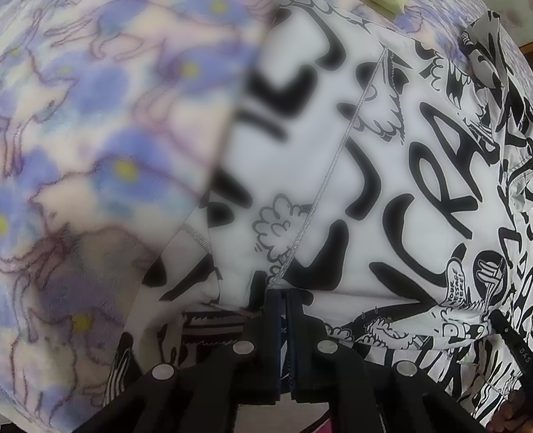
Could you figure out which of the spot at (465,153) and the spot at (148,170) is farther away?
The spot at (465,153)
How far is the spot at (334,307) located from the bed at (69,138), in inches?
8.2 inches
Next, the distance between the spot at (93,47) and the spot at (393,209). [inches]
10.1 inches
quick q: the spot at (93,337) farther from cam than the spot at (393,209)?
Nope
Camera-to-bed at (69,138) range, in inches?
5.0 inches
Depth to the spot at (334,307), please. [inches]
6.1 inches
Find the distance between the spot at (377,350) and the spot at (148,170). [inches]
8.1 inches
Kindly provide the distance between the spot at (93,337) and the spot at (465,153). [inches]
13.6 inches
